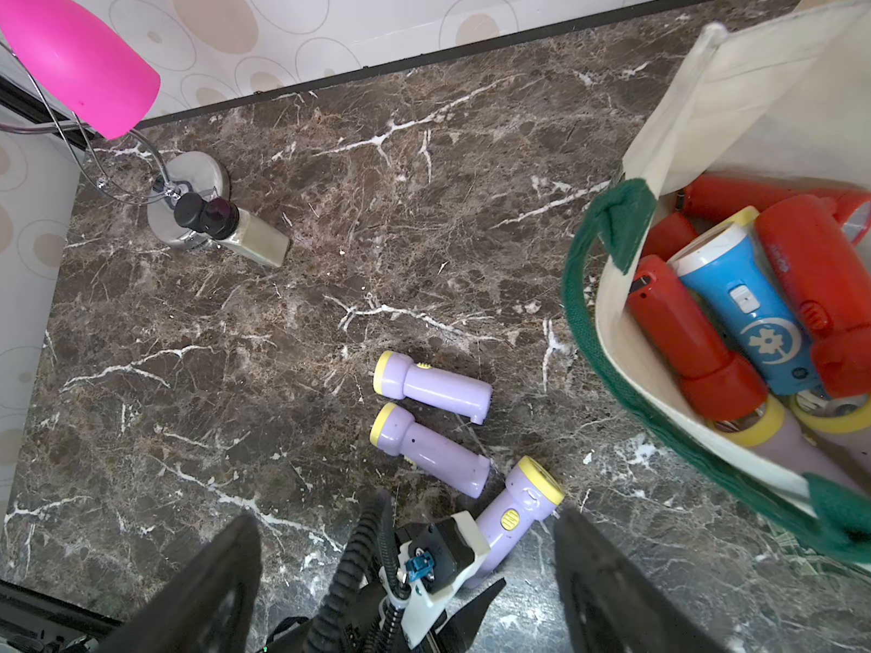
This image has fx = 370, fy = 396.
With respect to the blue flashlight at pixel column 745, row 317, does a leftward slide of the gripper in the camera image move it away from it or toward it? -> Away from it
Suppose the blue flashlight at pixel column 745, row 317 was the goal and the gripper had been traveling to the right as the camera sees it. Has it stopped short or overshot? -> Stopped short
